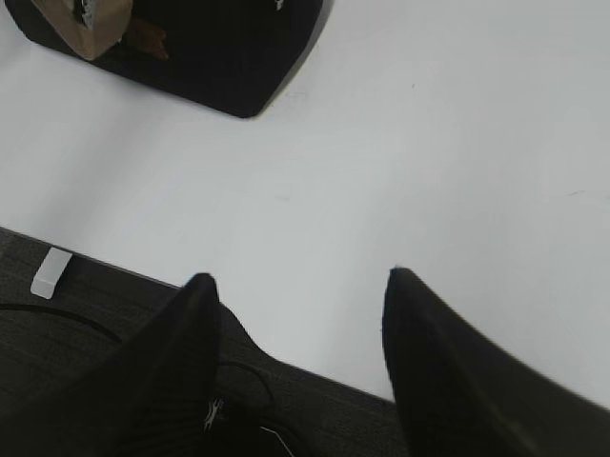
is point (488, 267) nearer to camera compared to point (208, 192) Answer: yes
Check which of point (179, 261) and point (396, 51) is farther from the camera. Answer: point (396, 51)
Roughly how far is point (208, 192) from point (213, 158) in the actual scene, in mm? Answer: 31 mm
Which is closest to the camera between point (34, 291) and point (213, 158)? Answer: point (213, 158)
